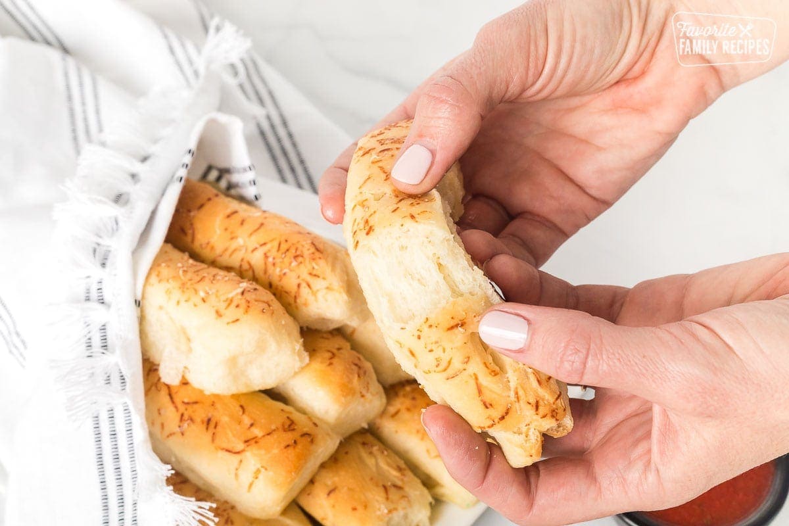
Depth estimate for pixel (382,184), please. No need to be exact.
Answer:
36 centimetres
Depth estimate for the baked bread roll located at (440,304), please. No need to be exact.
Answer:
34 centimetres
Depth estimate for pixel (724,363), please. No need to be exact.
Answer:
32 centimetres
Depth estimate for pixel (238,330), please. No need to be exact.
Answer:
40 centimetres
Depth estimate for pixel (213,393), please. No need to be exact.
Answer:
41 centimetres
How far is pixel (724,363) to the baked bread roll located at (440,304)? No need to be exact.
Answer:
9 centimetres
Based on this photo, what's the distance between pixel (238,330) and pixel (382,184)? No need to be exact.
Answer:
8 centimetres
